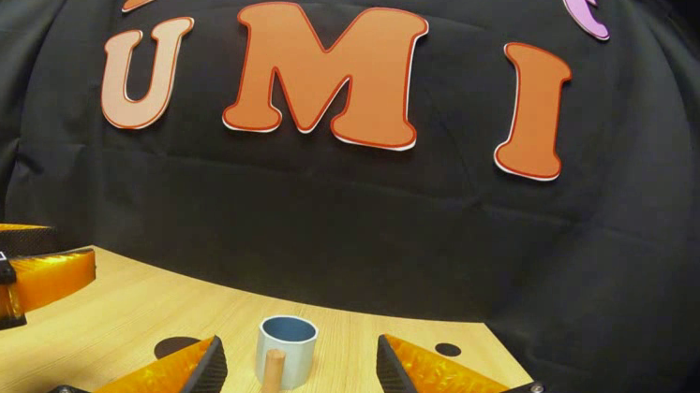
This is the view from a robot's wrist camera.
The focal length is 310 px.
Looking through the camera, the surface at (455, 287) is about 25.1 inches away.
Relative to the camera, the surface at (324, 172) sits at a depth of 24.1 inches.
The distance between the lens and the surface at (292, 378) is 14.3 inches.
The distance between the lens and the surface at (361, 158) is 23.7 inches.
